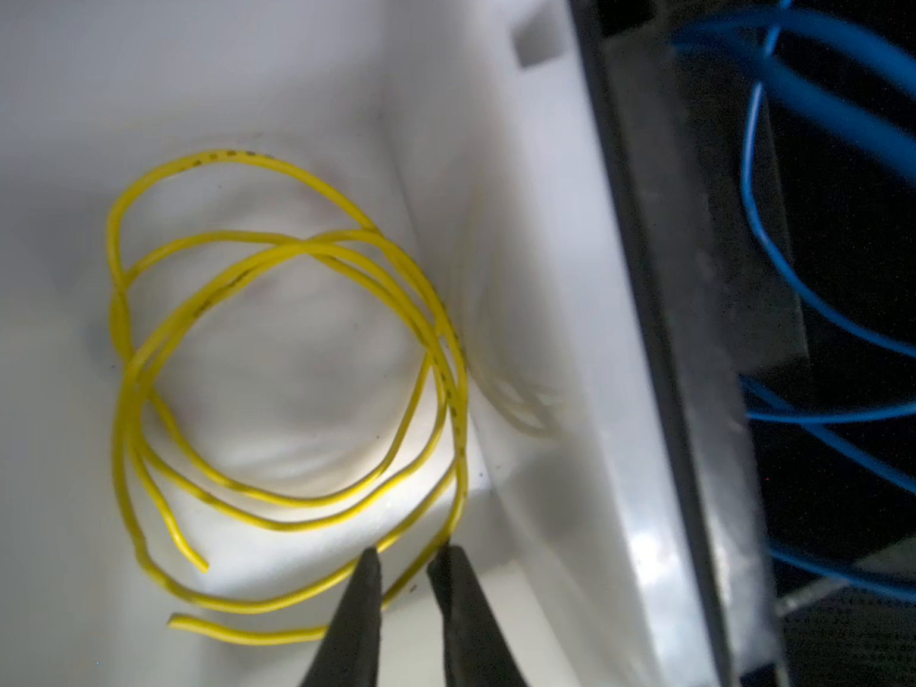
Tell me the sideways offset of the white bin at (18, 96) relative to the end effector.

left: 6.1 cm

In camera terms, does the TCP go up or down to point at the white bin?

up

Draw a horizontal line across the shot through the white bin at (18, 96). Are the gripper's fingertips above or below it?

below

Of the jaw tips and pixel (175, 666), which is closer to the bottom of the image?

pixel (175, 666)

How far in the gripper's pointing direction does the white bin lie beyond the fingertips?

1.2 cm

